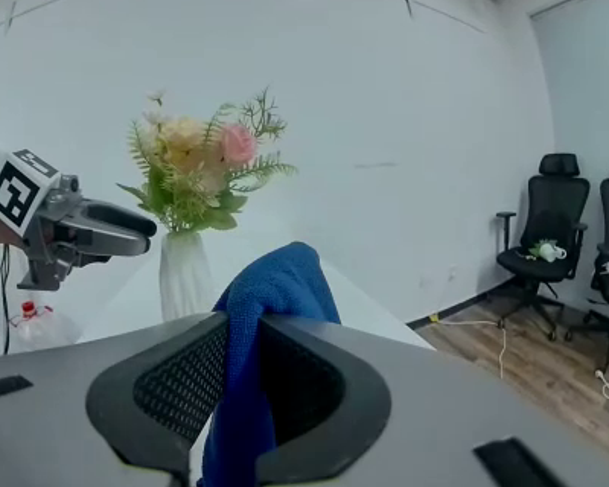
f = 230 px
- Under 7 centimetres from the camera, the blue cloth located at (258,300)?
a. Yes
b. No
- b.
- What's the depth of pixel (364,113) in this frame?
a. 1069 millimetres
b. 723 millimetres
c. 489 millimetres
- a.
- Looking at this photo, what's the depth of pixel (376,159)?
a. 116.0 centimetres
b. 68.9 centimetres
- a.
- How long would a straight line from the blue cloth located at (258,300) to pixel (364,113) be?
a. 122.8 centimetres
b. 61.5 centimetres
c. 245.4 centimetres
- a.
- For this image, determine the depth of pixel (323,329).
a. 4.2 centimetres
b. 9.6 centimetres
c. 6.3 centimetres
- b.
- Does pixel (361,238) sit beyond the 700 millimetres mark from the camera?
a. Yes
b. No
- a.
